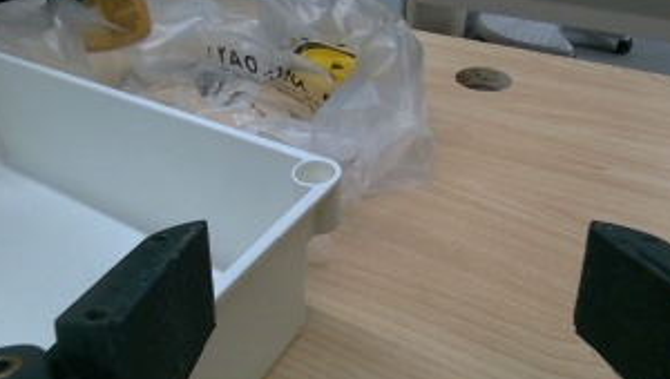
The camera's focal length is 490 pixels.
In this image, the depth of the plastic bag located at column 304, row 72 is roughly 36.9 centimeters.
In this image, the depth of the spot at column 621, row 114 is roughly 37.8 centimeters.
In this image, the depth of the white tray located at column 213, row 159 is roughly 22.3 centimeters.
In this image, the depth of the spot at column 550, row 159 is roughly 33.4 centimeters.
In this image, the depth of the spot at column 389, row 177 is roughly 30.9 centimeters.
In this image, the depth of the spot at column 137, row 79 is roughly 40.3 centimeters.
